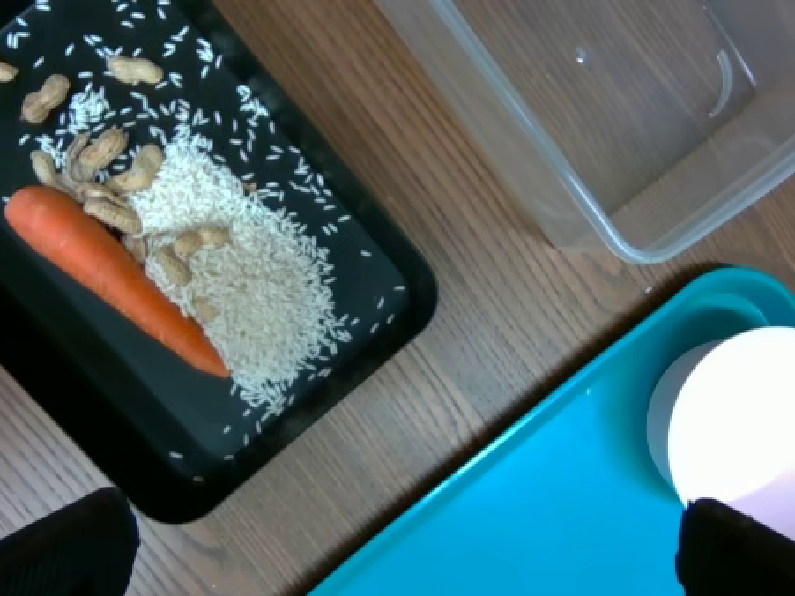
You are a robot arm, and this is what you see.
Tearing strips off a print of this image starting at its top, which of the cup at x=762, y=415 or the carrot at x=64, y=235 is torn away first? the carrot
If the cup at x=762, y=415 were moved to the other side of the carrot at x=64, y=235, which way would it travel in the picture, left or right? left
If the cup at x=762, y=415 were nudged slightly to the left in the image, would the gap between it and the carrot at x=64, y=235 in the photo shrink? yes
